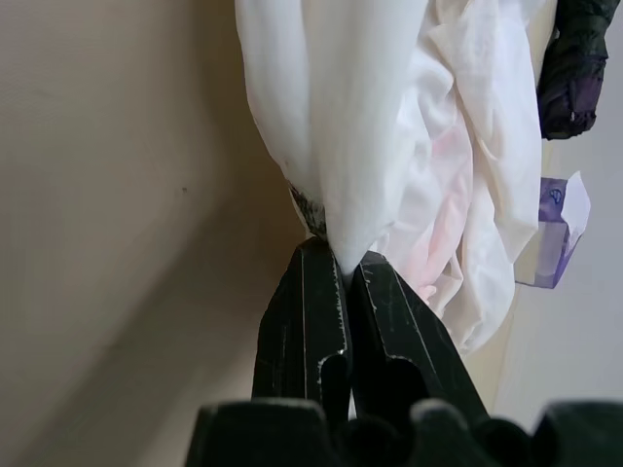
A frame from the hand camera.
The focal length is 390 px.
- Distance between the spot at pixel (462, 374) and the spot at pixel (142, 111) please
Give it in inches. Round it. Just the number.
= 3
- What's the z-distance of the spot at pixel (89, 67) from the camera, in inches? Round it. Just the number.
= 3
- Hey, which is nearer the camera, the spot at pixel (277, 143) or the spot at pixel (591, 391)?
= spot at pixel (277, 143)
- Which is the closer of the two, the spot at pixel (574, 132) or the spot at pixel (462, 374)?
= spot at pixel (462, 374)
